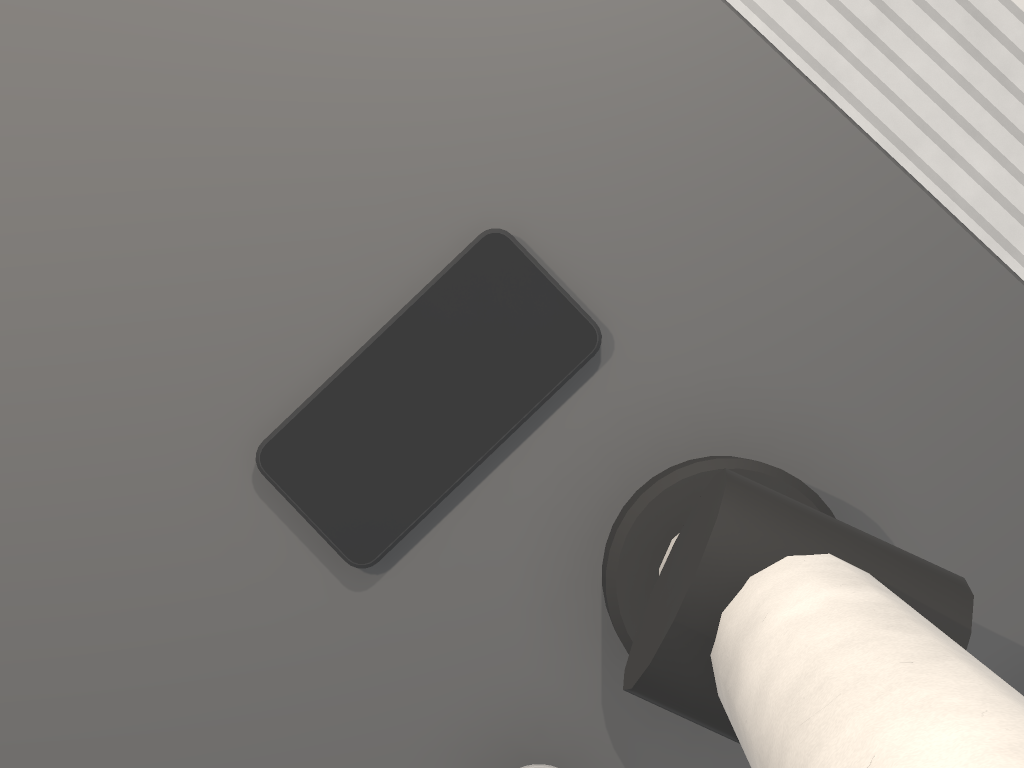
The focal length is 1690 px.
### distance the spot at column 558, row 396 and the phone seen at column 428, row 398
About 5.4 centimetres.

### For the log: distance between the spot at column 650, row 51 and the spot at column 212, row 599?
About 29.2 centimetres.

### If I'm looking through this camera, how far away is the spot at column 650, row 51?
About 70.6 centimetres.

